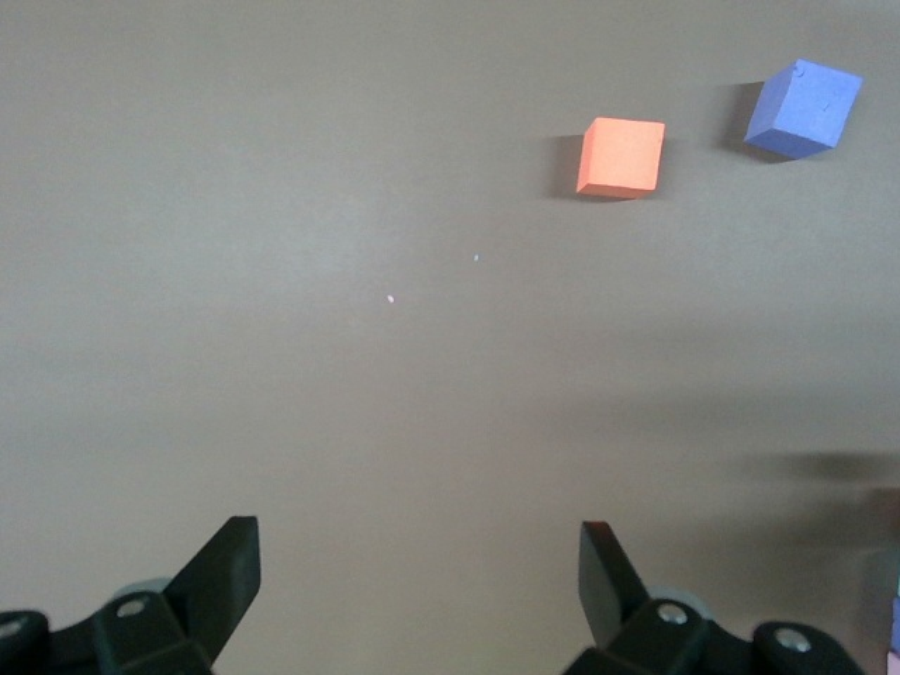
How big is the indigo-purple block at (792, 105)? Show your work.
Real size ≈ 8.0 cm
Edge pixels: (760, 94), (844, 124)
Apparent size = √((844 - 760)² + (124 - 94)²) = 89 px
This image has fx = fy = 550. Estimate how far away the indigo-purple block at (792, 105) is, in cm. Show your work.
Distance = focal length × real size / apparent size = 550 × 8.0 / 89 = 49.4 cm
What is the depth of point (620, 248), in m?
0.56
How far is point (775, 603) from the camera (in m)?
0.60
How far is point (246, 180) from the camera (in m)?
0.57
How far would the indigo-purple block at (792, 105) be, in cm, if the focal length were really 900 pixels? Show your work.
Distance = focal length × real size / apparent size = 900 × 8.0 / 89 = 80.9 cm
